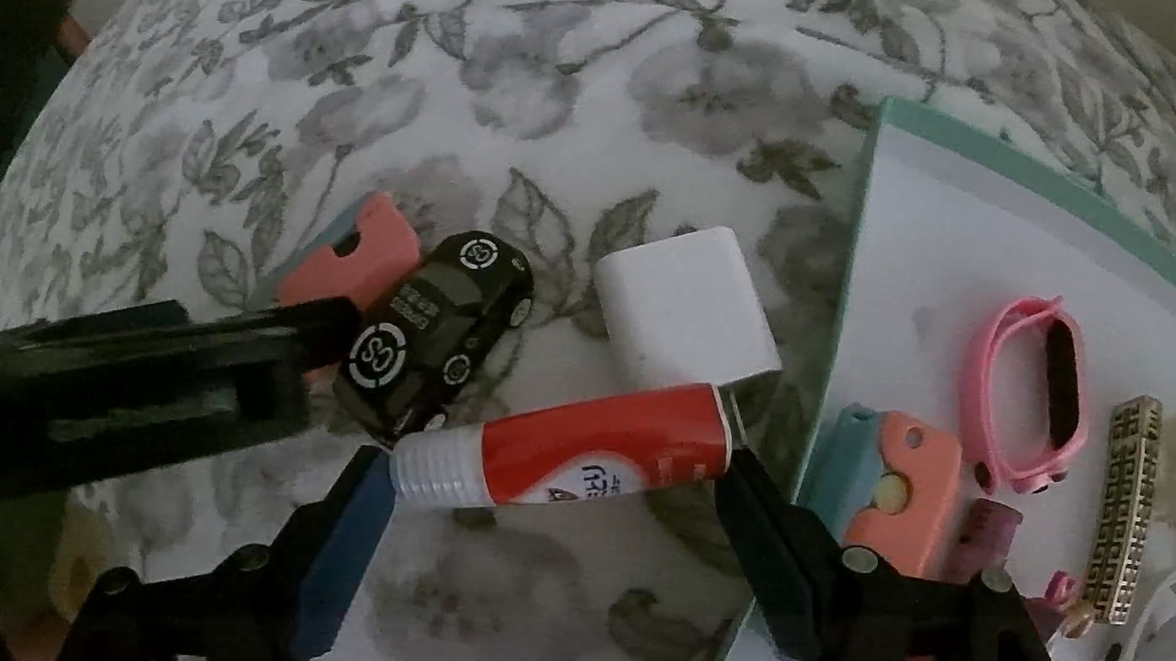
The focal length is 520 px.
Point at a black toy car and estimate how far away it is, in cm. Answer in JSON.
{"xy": [431, 348], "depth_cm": 14.0}
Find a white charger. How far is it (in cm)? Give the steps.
Pixel: (685, 318)
Opposite edges: (609, 335), (757, 294)
Apparent size = √((757 − 609)² + (335 − 294)²) = 154 px
Actual size ≈ 4.0 cm
Distance from the camera = focal length × actual size / apparent size = 520 × 4.0 / 154 = 13.5 cm
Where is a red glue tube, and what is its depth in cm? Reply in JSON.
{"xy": [583, 457], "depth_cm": 10.3}
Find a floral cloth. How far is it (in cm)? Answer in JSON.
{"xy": [541, 56], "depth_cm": 20.1}
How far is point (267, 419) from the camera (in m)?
0.085
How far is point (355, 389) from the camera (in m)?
0.138
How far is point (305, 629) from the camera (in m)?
0.062
